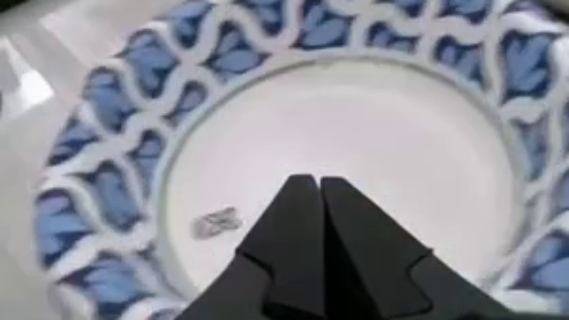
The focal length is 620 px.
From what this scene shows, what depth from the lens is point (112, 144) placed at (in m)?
0.21

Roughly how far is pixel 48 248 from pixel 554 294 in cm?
13.7

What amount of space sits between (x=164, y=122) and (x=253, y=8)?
6.5cm

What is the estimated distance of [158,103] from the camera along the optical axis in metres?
0.23

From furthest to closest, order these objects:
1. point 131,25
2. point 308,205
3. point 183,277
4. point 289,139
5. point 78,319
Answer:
point 131,25, point 289,139, point 183,277, point 78,319, point 308,205

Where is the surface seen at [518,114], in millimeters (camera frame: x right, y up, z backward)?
(84, 17, -223)

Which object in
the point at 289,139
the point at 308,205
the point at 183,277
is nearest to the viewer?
the point at 308,205

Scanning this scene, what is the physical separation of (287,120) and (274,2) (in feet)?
0.17

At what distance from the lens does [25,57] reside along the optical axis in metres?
0.37

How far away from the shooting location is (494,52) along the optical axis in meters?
0.23

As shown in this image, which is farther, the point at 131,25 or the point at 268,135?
the point at 131,25

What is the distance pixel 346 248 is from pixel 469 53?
7.29 inches

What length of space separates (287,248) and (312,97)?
193 millimetres

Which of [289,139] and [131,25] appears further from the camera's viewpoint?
[131,25]

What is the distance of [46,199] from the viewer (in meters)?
0.19

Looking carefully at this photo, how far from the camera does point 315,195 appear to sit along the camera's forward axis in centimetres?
9.5

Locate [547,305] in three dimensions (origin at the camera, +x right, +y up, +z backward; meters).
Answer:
(0.063, -0.035, -0.155)

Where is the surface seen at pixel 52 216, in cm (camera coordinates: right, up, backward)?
(-7.1, -1.7, -18.5)

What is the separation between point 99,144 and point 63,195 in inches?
1.08

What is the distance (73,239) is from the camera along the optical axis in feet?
0.59

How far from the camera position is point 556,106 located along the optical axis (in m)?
0.21

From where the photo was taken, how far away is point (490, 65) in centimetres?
23.6

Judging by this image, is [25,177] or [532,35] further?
[25,177]
